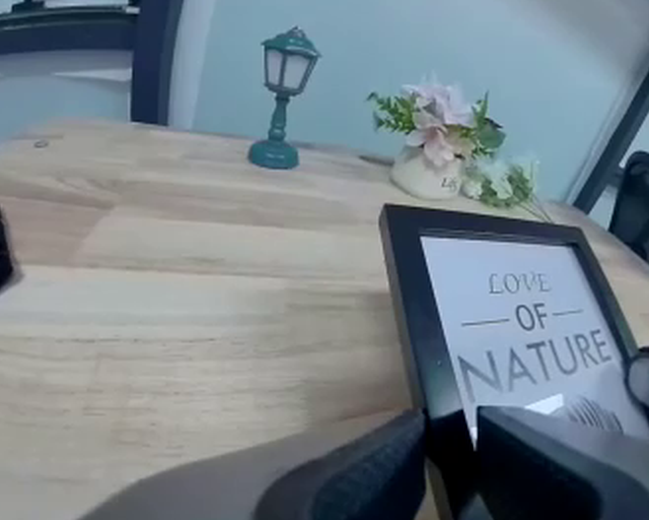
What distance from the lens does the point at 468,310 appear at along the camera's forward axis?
0.393ft

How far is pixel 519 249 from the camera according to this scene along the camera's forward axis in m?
0.132

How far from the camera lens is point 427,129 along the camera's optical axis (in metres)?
0.374

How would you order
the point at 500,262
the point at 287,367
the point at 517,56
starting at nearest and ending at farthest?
1. the point at 500,262
2. the point at 287,367
3. the point at 517,56

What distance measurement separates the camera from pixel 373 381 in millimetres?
192

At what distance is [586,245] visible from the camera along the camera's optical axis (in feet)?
0.449

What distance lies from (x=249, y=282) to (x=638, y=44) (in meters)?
1.543

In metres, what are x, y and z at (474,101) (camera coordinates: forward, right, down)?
(0.799, 0.444, -0.527)

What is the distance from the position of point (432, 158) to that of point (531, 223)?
11.58 inches

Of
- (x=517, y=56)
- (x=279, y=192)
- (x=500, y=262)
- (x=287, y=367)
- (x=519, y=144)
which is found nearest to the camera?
(x=500, y=262)

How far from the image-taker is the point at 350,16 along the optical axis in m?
0.676

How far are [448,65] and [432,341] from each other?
931mm

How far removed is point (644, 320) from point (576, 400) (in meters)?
0.399

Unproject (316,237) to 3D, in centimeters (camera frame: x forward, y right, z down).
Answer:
(31.8, -0.8, -2.3)

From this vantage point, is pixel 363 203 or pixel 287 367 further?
pixel 363 203

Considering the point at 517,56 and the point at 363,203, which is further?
the point at 517,56

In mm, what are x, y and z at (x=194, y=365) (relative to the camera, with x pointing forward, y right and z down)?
(189, -84, 64)

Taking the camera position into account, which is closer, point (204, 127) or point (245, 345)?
point (245, 345)

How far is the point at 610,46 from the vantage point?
59.9 centimetres

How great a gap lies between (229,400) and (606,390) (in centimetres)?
21.4

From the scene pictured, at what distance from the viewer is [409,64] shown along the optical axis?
74.5 centimetres

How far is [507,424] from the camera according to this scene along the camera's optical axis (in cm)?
7.4

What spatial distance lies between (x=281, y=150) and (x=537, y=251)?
38.7 cm
